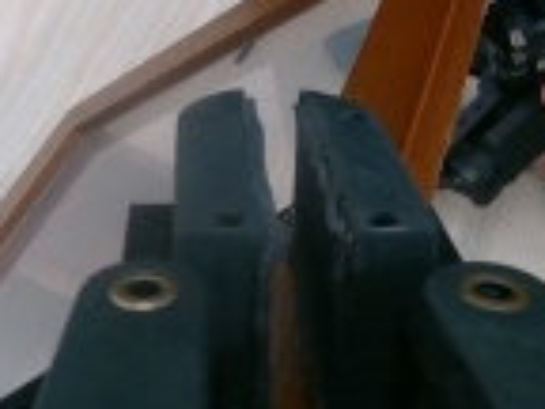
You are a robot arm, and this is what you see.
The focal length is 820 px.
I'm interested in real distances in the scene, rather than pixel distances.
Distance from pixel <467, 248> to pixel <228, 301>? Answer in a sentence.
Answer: The vector from pixel <228, 301> to pixel <467, 248> has a length of 353 millimeters.
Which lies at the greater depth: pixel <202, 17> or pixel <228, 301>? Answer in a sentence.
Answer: In this photo, of pixel <202, 17> and pixel <228, 301>, the more distant one is pixel <202, 17>.
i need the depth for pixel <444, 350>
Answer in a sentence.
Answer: The z-distance from the camera to pixel <444, 350> is 71 millimeters.
